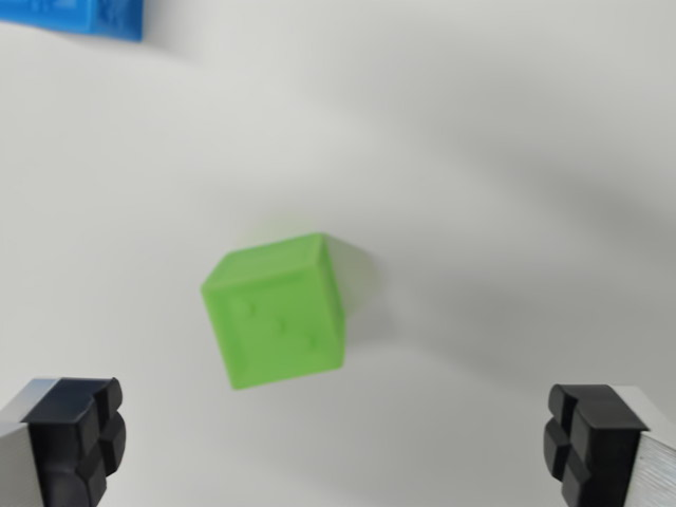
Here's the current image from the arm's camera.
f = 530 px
[request] what is distance between the surface at 153,37 and the surface at 165,87
[reply] I get 23 mm.
[request] what is distance between the surface at 443,481 and the surface at 184,95
[reply] I get 263 mm.
[request] what is distance between the surface at 619,88 and the surface at 243,167
[reply] I get 189 mm.
